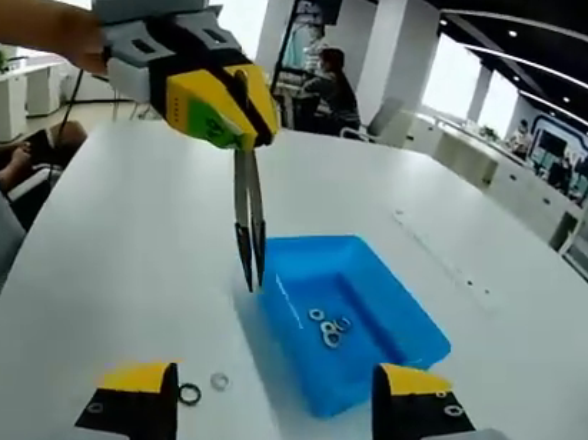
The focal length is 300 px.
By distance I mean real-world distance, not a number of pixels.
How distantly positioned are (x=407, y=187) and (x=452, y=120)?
5.401 m

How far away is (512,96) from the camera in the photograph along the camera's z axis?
491.7 centimetres

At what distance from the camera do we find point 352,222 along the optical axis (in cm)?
47.1

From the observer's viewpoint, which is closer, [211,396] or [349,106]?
[211,396]

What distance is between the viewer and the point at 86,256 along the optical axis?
0.265 metres

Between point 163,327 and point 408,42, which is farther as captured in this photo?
point 408,42

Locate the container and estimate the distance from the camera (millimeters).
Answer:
(391, 327), 269 millimeters

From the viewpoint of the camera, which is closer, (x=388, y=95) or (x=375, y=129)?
(x=375, y=129)

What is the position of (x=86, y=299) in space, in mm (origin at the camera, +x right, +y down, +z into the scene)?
(-188, 71, 221)

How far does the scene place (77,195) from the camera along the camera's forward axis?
355 millimetres

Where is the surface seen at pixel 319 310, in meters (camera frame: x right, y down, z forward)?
(0.025, 0.087, 0.283)

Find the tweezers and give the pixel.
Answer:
(249,227)

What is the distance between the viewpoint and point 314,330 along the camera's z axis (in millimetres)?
262

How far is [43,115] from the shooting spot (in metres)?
2.830

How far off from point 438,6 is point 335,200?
475.8 cm

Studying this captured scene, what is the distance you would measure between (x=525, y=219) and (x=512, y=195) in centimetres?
23.6

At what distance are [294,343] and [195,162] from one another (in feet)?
1.369

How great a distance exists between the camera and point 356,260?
12.81 inches

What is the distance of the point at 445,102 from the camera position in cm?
475.9
